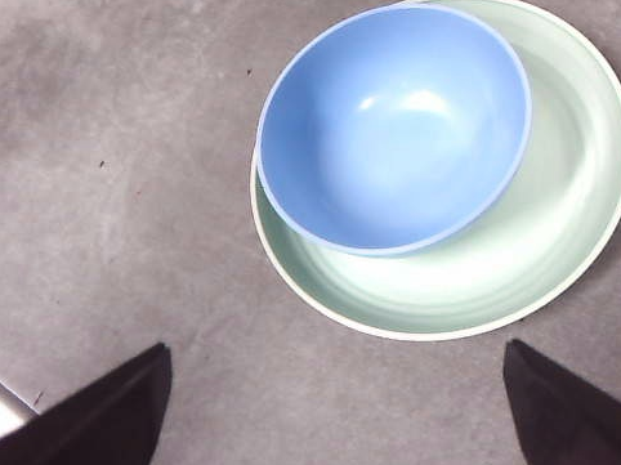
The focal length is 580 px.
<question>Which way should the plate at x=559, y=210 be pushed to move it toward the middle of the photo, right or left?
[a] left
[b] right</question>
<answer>a</answer>
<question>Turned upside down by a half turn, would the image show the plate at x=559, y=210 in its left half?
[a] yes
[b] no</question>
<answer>a</answer>
